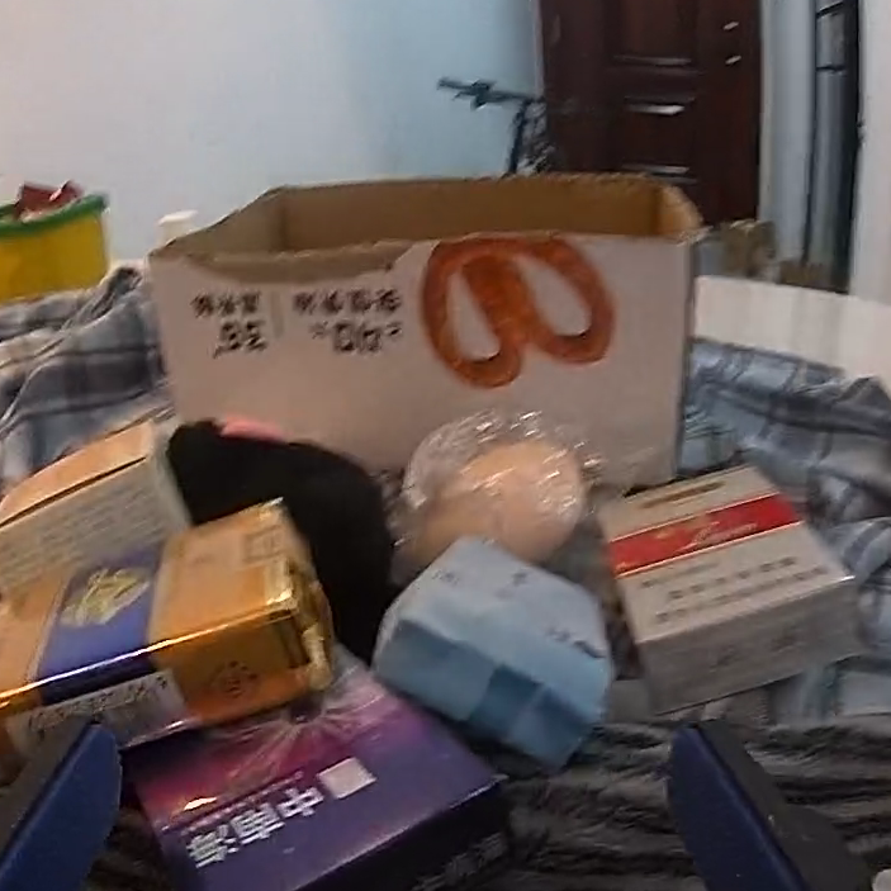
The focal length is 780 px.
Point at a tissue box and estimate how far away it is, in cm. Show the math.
Location: (491, 641)
Edge pixels: (400, 597), (606, 698)
Apparent span = √((606 − 400)² + (698 − 597)²) = 229 px
Real span ≈ 4.3 cm
Depth = focal length × real span / apparent span = 780 × 4.3 / 229 = 14.6 cm
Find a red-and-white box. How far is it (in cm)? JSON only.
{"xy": [730, 589], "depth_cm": 17.9}
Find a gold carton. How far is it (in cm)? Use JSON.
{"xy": [202, 630], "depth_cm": 13.1}
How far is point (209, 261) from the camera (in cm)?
28.7
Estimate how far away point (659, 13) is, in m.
3.236
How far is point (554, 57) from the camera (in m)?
3.566
